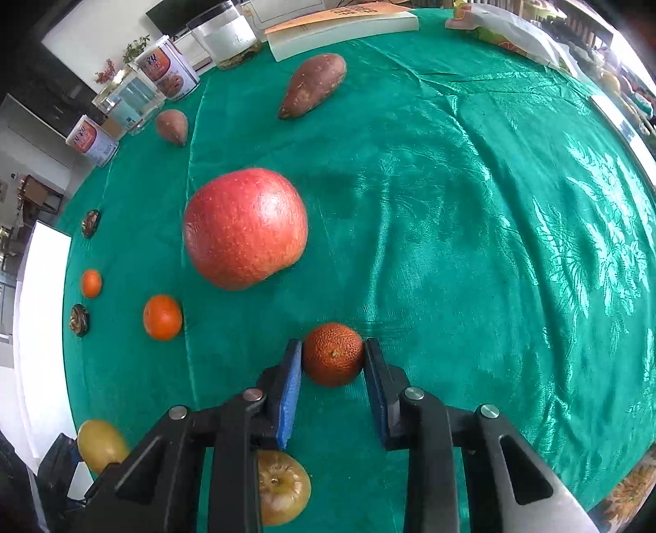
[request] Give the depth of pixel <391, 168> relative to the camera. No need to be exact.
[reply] Around 15 centimetres.
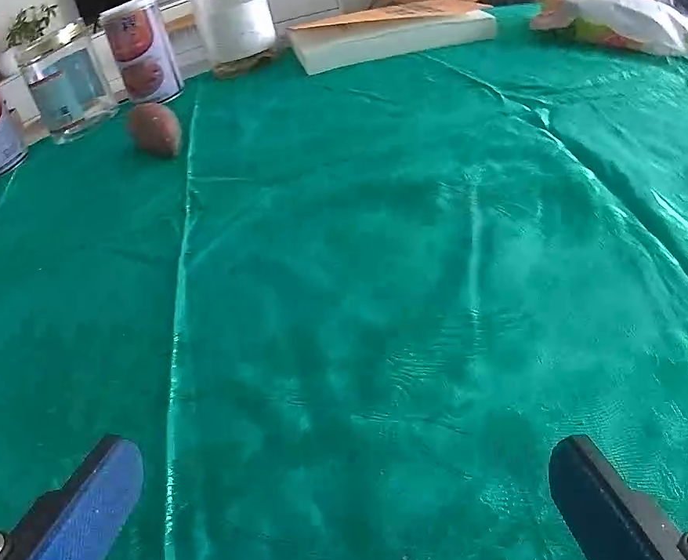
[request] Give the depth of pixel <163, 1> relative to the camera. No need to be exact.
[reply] Around 233 centimetres.
